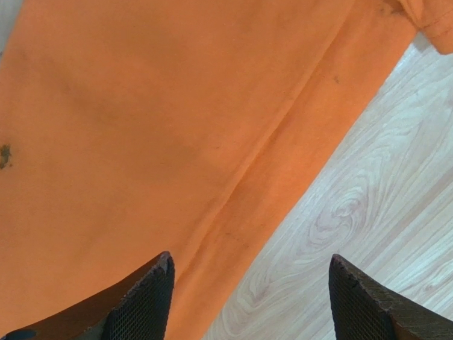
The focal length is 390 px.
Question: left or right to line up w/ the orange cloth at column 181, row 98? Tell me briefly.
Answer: Easy: left.

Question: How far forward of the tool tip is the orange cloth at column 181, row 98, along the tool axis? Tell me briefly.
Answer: The orange cloth at column 181, row 98: 8.8 centimeters.

